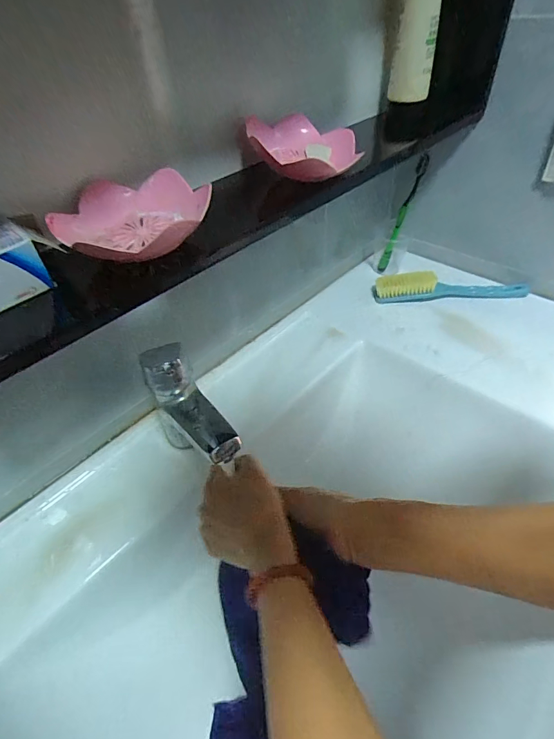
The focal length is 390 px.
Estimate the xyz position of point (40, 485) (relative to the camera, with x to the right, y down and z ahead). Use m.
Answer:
(-0.254, 0.125, 0.423)

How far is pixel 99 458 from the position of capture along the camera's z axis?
45.1cm

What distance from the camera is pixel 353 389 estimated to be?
1.748 feet

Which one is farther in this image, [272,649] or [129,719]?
[129,719]

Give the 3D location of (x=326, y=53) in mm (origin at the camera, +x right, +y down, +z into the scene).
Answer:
(57, -358, 448)

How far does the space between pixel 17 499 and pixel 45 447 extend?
5.8 cm

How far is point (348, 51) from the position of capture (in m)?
0.469

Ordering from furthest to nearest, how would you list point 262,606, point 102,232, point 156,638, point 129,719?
point 156,638
point 129,719
point 102,232
point 262,606

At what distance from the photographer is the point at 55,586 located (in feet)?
1.209

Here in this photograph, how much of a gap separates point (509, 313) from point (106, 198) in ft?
1.823

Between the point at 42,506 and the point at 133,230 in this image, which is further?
the point at 42,506

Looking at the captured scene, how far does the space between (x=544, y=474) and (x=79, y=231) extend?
52.3 centimetres

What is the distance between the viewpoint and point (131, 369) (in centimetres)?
45.8

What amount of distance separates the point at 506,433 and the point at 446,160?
0.407 meters

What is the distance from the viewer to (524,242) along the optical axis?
0.582 meters

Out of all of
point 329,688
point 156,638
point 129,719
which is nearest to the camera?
point 329,688

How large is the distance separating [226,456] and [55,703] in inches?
10.15

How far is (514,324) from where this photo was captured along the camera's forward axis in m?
0.566

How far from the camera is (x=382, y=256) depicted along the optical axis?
2.185 ft

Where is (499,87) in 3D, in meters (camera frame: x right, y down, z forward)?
(0.284, -0.360, 0.503)

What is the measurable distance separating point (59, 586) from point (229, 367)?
302 mm

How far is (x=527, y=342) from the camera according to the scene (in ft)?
1.775
